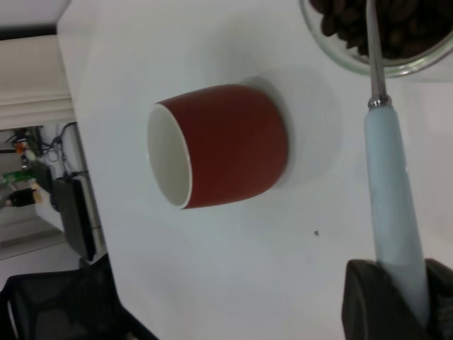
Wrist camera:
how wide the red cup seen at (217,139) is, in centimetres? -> ~11.1 centimetres
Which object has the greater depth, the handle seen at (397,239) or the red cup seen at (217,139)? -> The red cup
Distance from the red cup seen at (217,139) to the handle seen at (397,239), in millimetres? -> ~190 millimetres
